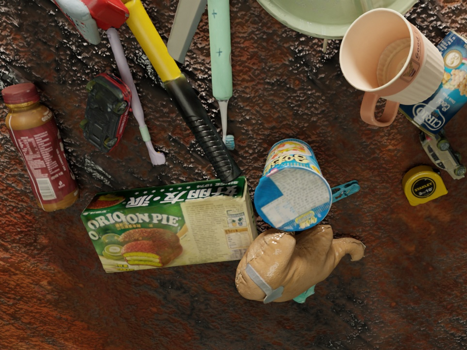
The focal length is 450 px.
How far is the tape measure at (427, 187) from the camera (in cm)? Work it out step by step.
Edge pixels: (403, 191), (440, 176)
True size across the line of sight ≈ 5.8 cm
Size in the image = √((440 − 403)² + (191 − 176)²) = 40 px
Distance from the camera = focal length × true size / size in the image = 450 × 5.8 / 40 = 65.2 cm
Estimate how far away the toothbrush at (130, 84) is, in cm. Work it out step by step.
Edge pixels: (109, 28), (160, 165)
True size across the line of sight ≈ 19.5 cm
Size in the image = √((160 − 109)² + (165 − 28)²) = 146 px
Distance from the camera = focal length × true size / size in the image = 450 × 19.5 / 146 = 60.1 cm
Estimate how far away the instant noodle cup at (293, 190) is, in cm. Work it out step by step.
Edge pixels: (293, 138), (293, 231)
True size across the line of sight ≈ 12.5 cm
Size in the image = 231 − 138 = 93 px
Distance from the camera = focal length × true size / size in the image = 450 × 12.5 / 93 = 60.5 cm
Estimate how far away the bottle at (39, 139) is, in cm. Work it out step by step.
Edge pixels: (15, 84), (64, 208)
True size across the line of sight ≈ 18.2 cm
Size in the image = √((64 − 15)² + (208 − 84)²) = 133 px
Distance from the camera = focal length × true size / size in the image = 450 × 18.2 / 133 = 61.6 cm
